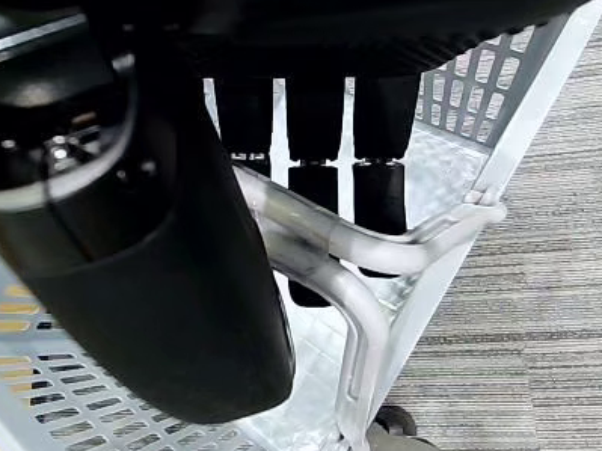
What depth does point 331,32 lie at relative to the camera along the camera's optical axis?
0.197 ft

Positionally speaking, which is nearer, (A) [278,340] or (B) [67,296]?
(B) [67,296]

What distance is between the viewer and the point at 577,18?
214mm

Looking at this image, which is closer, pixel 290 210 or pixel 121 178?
pixel 121 178

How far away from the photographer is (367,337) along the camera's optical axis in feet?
0.378

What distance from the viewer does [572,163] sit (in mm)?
661

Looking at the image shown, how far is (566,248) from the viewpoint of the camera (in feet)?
2.085

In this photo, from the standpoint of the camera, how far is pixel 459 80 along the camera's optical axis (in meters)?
0.331

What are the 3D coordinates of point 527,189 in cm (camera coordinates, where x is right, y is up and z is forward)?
(32.0, 5.2, 66.1)

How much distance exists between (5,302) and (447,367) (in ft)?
1.725

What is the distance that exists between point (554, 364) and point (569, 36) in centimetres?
51.2

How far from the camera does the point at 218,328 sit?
0.069 m

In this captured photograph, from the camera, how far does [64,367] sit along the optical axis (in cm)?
34.3

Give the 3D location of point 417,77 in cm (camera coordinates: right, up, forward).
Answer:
(2.6, 3.4, 10.5)

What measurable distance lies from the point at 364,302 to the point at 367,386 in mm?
51

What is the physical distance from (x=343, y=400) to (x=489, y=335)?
533mm

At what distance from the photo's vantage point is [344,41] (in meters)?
0.064

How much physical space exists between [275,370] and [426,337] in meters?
0.591

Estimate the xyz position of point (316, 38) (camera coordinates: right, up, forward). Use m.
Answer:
(0.002, 0.025, 0.062)

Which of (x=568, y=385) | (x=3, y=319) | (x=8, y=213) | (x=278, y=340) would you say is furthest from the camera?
(x=568, y=385)

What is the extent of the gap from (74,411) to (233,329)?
12.39 inches

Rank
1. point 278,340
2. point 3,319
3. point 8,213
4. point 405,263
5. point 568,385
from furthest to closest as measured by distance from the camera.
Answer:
point 568,385 → point 3,319 → point 405,263 → point 278,340 → point 8,213

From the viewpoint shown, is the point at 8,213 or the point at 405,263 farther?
the point at 405,263
